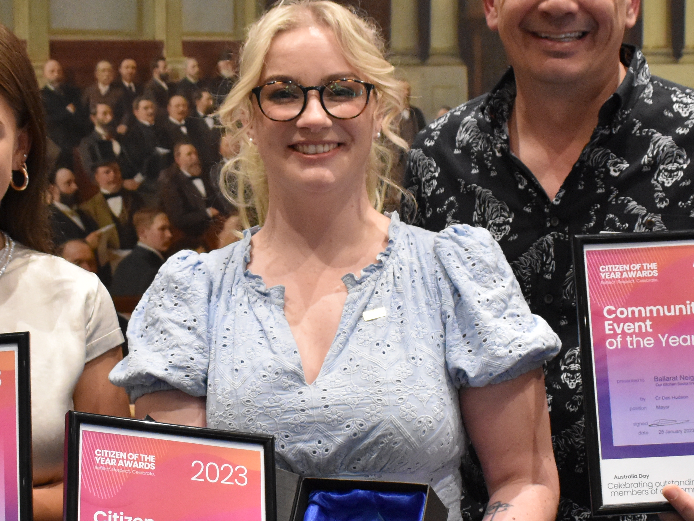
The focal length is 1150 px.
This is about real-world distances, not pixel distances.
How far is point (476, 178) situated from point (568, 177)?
0.58 ft

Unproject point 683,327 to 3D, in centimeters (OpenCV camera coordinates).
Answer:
(54, 11, 184)

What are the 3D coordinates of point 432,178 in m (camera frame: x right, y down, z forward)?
(0.17, -0.16, 2.26)

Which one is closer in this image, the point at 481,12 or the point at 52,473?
the point at 52,473

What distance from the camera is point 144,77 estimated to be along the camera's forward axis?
12.0 feet

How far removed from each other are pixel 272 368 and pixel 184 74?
2171 mm

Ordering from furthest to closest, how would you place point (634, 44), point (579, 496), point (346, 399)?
point (634, 44), point (579, 496), point (346, 399)

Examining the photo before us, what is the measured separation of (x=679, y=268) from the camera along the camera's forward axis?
1.85m

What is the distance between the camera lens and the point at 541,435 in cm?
178

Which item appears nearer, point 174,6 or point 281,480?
point 281,480

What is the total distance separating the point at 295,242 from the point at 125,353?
1.33 feet

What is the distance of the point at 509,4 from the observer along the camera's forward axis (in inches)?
85.2

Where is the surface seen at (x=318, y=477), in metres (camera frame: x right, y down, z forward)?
(-0.04, 0.30, 1.57)

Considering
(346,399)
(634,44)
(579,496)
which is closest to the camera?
(346,399)

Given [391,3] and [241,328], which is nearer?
[241,328]

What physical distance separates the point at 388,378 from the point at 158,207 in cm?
213

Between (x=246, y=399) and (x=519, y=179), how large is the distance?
2.55ft

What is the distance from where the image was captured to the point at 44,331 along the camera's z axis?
5.89 feet

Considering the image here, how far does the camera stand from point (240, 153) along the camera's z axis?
6.57 ft

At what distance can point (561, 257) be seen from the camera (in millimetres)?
2103

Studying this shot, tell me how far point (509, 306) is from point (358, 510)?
401 mm

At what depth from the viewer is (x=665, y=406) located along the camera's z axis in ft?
6.00

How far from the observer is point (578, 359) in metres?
2.05
